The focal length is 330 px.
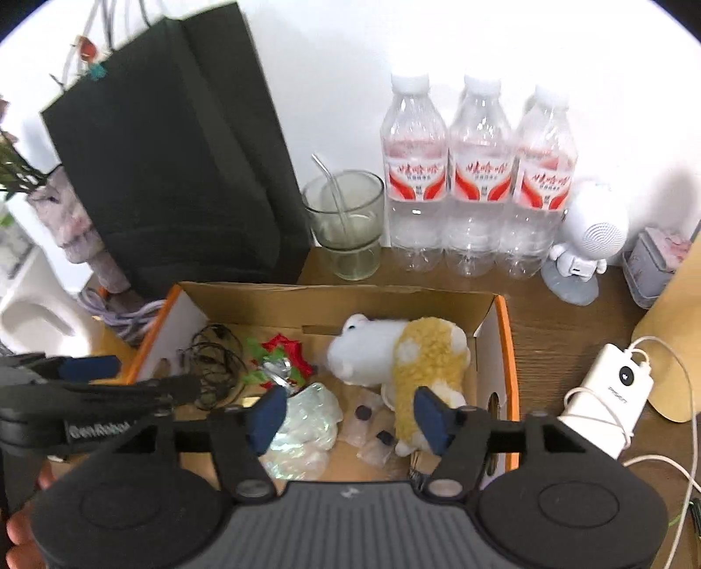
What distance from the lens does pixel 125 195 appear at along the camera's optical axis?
27.2cm

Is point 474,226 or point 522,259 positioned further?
point 522,259

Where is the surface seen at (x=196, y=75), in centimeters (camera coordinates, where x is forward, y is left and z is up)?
(17.0, 11.3, 17.6)

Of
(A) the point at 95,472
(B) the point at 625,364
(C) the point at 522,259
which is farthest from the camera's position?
(C) the point at 522,259

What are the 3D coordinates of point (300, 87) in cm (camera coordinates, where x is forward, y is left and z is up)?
(26.1, 5.0, 22.5)

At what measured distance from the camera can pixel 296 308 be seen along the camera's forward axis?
1.042 ft

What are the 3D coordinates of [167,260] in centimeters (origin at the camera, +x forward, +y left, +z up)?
(34.5, 22.3, 6.7)

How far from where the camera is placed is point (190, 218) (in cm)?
28.3

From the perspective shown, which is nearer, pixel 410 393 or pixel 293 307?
pixel 410 393

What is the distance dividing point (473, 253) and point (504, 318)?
12.3 centimetres

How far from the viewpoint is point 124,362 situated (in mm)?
319

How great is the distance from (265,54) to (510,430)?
0.346m

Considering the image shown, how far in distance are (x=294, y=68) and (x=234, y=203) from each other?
0.490ft

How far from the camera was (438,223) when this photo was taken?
0.313m

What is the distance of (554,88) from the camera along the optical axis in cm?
18.7

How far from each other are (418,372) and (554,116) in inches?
9.93

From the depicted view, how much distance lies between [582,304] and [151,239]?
510 millimetres

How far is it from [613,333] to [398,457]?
0.926 feet

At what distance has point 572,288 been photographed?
0.323 meters

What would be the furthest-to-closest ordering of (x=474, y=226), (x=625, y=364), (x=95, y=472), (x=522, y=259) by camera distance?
1. (x=522, y=259)
2. (x=474, y=226)
3. (x=625, y=364)
4. (x=95, y=472)

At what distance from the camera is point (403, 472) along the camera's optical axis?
246mm

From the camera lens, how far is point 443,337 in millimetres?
235
